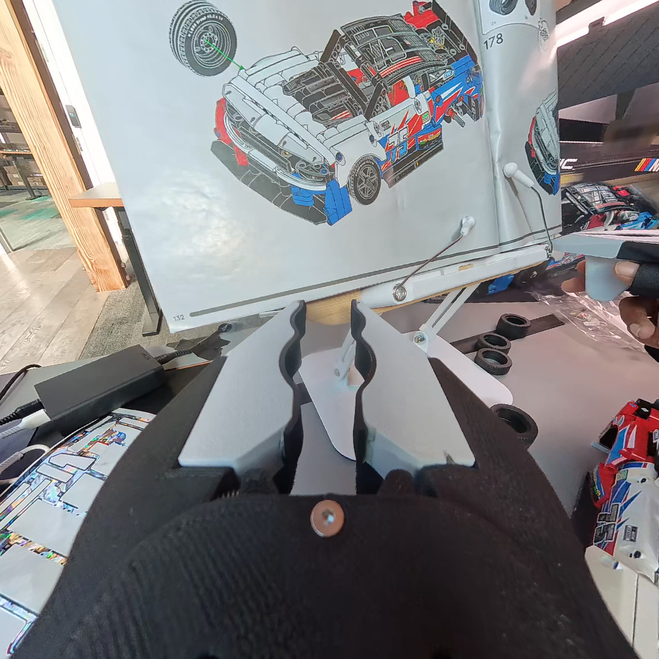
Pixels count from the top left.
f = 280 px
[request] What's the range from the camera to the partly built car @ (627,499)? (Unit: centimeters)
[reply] The camera is 19.3 cm from the partly built car @ (627,499).
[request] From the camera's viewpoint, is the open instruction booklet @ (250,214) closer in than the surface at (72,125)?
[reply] Yes.
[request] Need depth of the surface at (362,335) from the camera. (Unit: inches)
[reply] That's 4.2 in.
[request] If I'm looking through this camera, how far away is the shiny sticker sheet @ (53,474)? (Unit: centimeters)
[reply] Looks like 23.3 cm.
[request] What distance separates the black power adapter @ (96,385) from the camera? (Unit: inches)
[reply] Its depth is about 11.4 in.
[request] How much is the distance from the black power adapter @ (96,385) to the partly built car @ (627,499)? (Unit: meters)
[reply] approx 0.465 m
